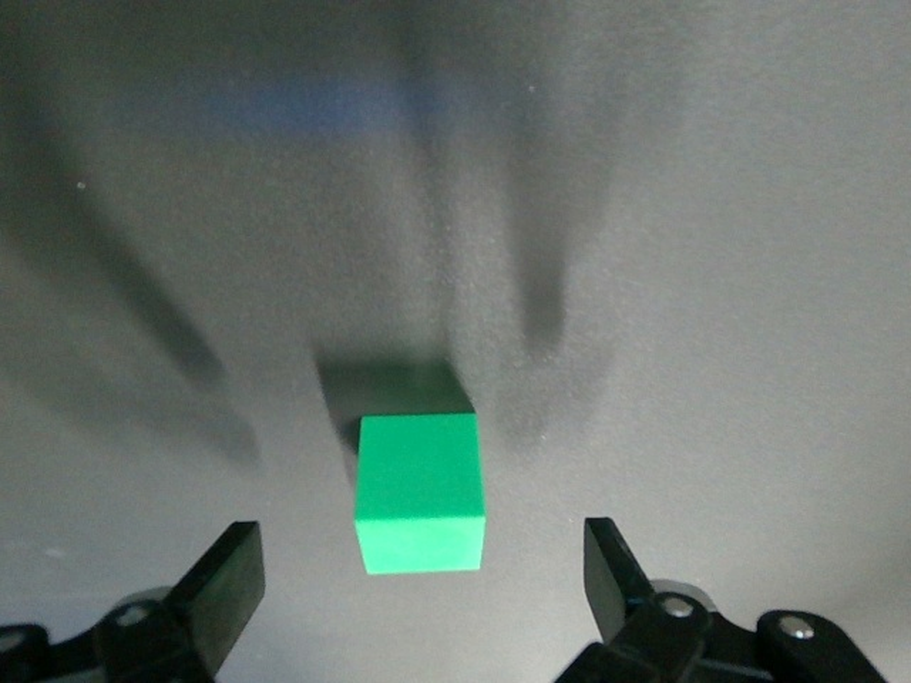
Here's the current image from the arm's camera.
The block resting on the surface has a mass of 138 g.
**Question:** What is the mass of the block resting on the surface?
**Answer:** The block has a mass of 138 g.

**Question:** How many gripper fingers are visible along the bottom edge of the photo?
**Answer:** Two gripper fingers

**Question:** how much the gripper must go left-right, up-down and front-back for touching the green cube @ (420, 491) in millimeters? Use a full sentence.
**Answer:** The arm brings its fingertips to the green cube @ (420, 491) by translating the gripper 0 millimetres left, 24 millimetres up and 11 millimetres back.

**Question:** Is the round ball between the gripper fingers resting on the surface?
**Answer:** It is a cube, not a ball.

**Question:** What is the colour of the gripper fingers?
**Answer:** The gripper fingers are black.

